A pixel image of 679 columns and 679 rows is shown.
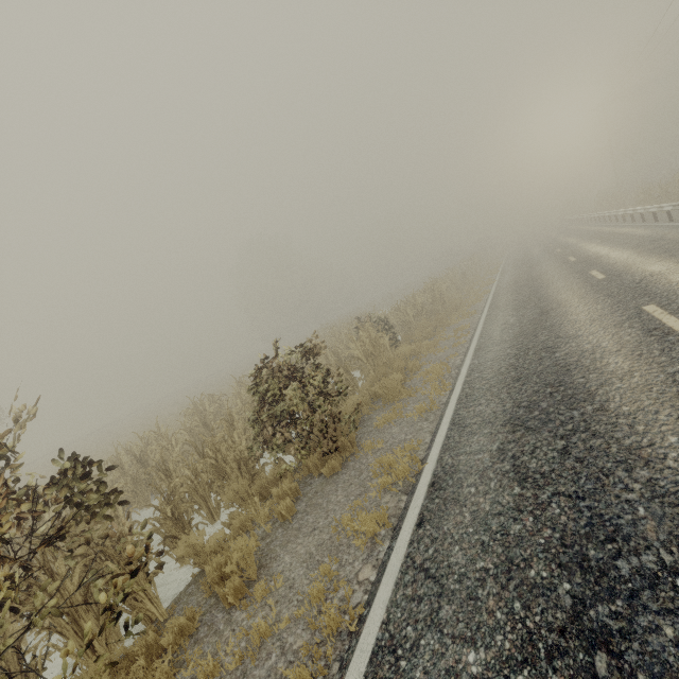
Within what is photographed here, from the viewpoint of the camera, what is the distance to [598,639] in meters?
2.12

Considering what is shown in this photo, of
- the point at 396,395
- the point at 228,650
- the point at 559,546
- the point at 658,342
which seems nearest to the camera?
the point at 559,546

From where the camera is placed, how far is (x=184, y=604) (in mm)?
4609

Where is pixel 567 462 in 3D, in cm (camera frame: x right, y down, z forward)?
(247, 133, 368)

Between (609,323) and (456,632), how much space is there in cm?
662

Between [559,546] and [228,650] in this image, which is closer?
[559,546]

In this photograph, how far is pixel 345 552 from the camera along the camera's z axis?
4.20 meters

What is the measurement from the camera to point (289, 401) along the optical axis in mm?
6598

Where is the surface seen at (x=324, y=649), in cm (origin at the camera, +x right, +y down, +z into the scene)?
(-14, 281, 308)

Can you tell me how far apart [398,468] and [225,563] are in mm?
2768

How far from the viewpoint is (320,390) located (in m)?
7.38

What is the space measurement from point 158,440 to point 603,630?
40.0 ft

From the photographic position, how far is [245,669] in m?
3.26

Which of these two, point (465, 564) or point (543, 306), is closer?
point (465, 564)

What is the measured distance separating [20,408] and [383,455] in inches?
210

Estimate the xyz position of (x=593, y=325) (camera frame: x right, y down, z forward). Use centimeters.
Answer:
(523, -29, 699)

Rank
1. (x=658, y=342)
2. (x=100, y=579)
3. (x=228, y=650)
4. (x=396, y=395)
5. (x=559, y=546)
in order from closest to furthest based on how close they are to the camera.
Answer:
1. (x=559, y=546)
2. (x=228, y=650)
3. (x=100, y=579)
4. (x=658, y=342)
5. (x=396, y=395)

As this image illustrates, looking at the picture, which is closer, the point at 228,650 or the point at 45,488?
the point at 228,650

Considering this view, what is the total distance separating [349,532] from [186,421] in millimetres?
8865

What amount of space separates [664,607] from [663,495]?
1026 millimetres

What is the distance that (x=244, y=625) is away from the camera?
378 cm
